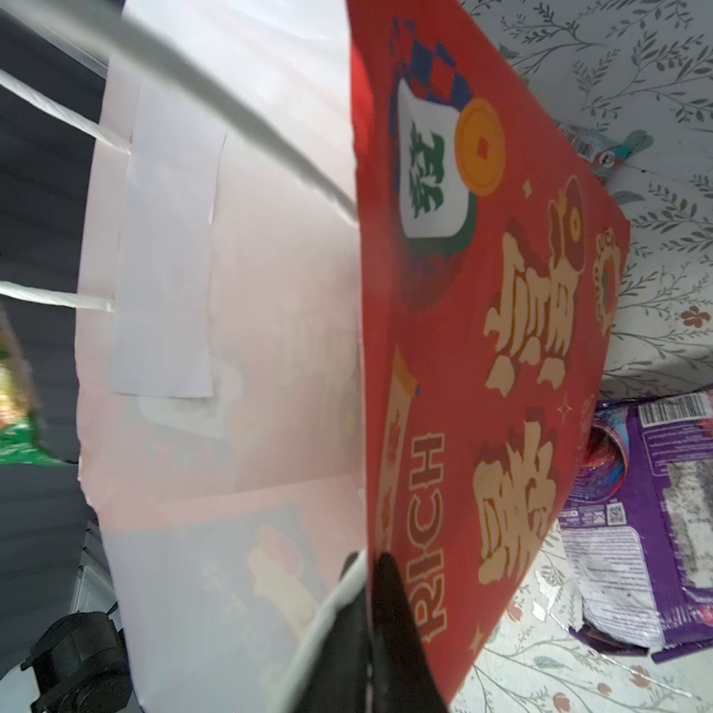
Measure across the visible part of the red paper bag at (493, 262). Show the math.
True span ≈ 12.6 cm
Edges: (485, 37), (506, 605)
Span in pixels = √((506 - 485)² + (605 - 37)²) = 568 px
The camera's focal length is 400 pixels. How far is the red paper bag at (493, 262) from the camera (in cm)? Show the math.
Depth = focal length · true span / span in pixels = 400 · 12.6 / 568 = 8.9 cm
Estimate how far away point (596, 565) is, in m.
0.250
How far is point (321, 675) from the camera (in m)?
0.062
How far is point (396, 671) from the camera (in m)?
0.062
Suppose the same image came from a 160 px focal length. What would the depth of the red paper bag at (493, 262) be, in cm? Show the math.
Depth = focal length · true span / span in pixels = 160 · 12.6 / 568 = 3.5 cm
